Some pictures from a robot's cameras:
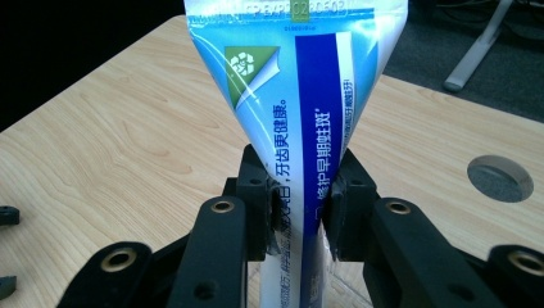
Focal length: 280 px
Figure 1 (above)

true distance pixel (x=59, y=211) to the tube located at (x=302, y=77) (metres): 0.336
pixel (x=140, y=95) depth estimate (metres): 0.393
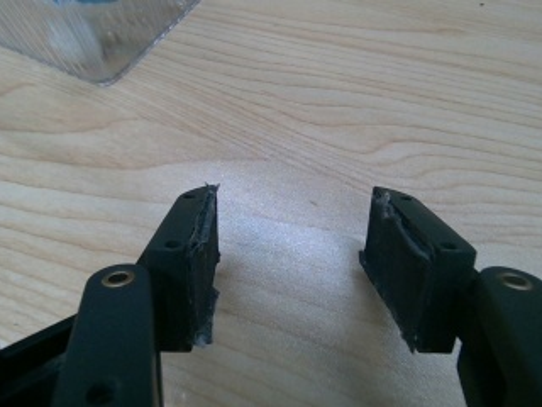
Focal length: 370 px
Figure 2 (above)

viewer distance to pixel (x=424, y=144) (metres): 0.132
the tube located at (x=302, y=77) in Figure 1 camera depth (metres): 0.073
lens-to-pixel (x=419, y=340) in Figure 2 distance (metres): 0.075
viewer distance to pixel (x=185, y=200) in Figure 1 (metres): 0.282
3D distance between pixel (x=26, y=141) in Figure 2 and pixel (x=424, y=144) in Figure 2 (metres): 0.149
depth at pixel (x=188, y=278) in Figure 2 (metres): 0.070
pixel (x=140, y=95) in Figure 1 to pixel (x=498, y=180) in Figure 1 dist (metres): 0.433
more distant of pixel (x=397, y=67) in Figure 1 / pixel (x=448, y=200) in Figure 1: pixel (x=397, y=67) in Figure 1
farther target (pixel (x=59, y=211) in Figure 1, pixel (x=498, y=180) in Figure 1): pixel (x=59, y=211) in Figure 1
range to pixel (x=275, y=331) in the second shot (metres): 0.103
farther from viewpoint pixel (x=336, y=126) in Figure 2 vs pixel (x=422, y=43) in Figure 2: pixel (x=422, y=43) in Figure 2
